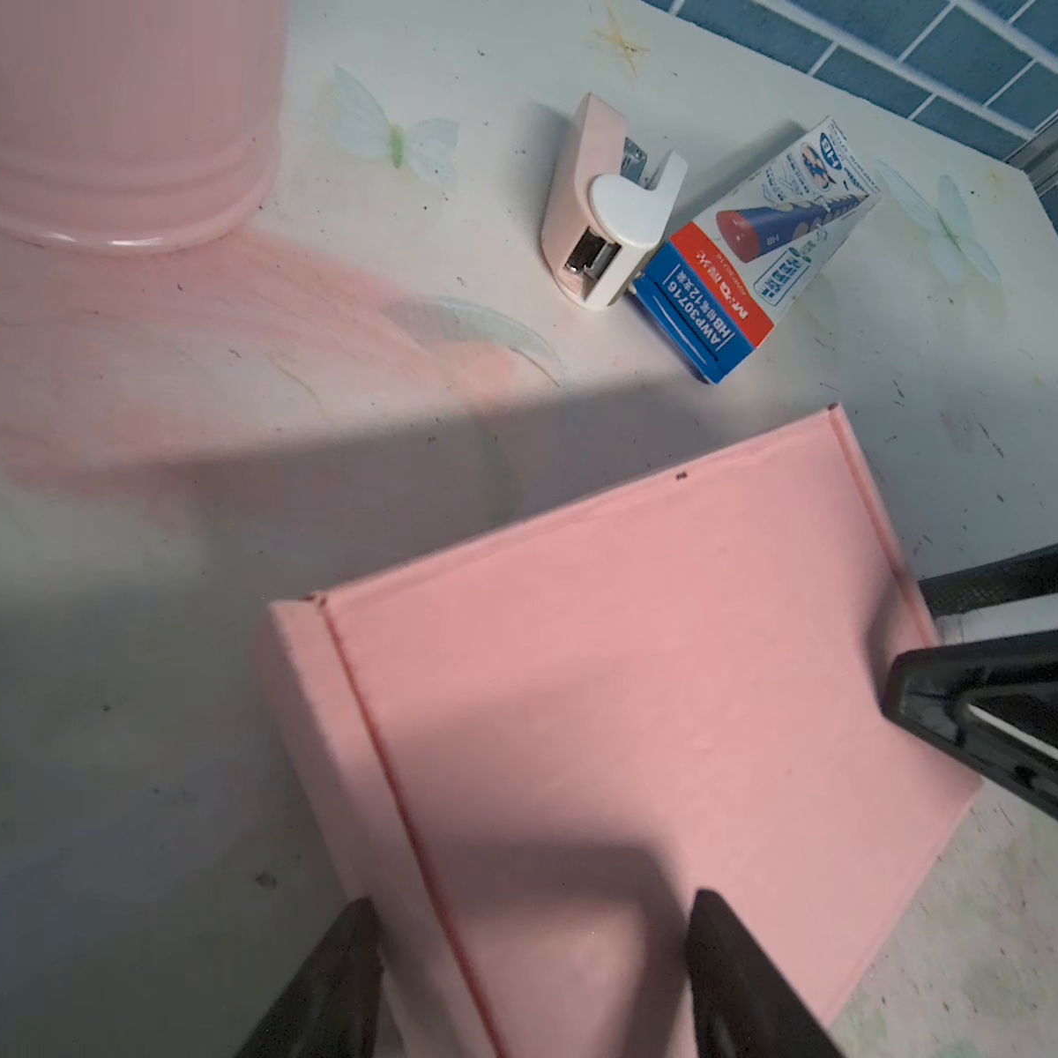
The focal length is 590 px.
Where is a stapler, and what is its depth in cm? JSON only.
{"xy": [607, 211], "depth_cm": 18.1}
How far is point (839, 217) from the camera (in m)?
0.282
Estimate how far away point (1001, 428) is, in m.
0.330
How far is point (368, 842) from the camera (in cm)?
8.2
